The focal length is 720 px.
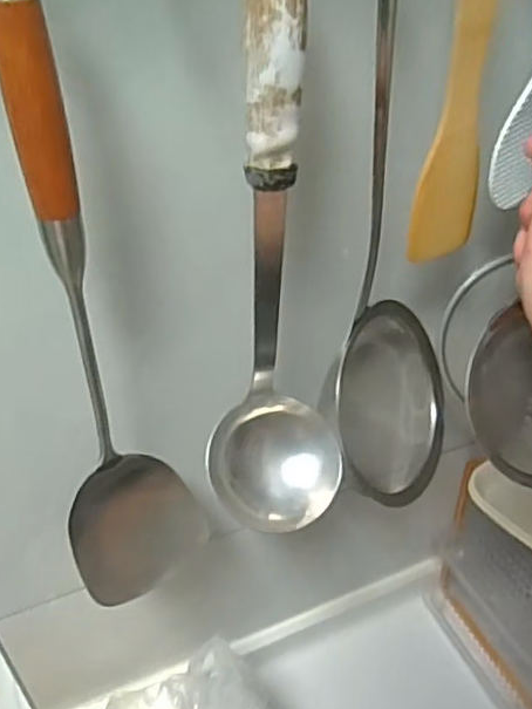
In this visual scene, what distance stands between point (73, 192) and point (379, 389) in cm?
32.5

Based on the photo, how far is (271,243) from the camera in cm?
42.2

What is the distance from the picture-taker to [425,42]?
468 mm

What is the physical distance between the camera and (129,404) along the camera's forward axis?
1.679ft

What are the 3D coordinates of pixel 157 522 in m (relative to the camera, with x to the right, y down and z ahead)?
(-0.075, 0.117, 0.483)

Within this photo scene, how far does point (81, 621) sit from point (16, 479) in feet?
0.631

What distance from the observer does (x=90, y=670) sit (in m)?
0.671

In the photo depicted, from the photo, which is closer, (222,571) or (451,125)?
(451,125)

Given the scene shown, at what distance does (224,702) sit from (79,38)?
468 millimetres

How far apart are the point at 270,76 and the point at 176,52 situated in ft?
0.269

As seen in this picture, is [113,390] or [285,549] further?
[285,549]

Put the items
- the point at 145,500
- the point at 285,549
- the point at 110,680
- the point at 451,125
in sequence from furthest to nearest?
1. the point at 285,549
2. the point at 110,680
3. the point at 145,500
4. the point at 451,125

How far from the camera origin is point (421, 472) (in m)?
0.570

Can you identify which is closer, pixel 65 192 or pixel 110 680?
pixel 65 192

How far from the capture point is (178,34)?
41.4 cm

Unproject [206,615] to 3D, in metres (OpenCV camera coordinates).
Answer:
(-0.061, 0.270, 0.706)

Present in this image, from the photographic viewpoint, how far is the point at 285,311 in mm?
542

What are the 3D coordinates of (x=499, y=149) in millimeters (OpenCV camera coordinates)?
(147, -125, 472)

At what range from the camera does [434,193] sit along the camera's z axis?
0.449 metres

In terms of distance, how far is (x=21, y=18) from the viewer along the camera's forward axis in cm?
30.9

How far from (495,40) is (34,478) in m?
0.427

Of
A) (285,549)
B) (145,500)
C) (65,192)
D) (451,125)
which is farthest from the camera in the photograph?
(285,549)

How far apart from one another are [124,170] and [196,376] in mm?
147
